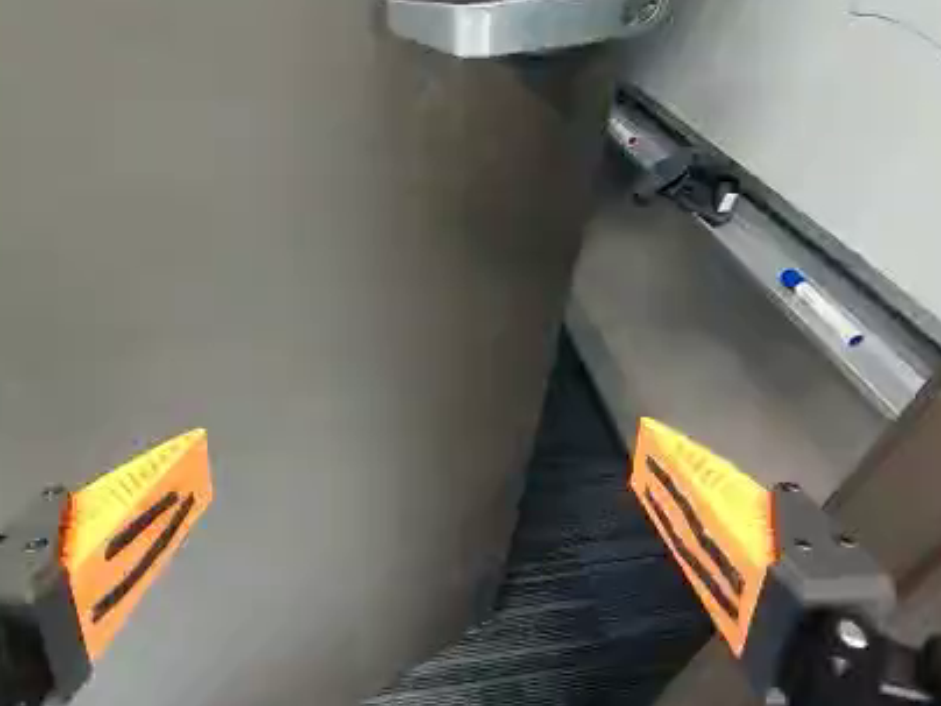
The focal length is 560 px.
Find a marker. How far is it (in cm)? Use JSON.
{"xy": [795, 280], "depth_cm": 65.4}
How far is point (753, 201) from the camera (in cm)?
76.9
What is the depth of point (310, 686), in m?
0.758
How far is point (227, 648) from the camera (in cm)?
59.2
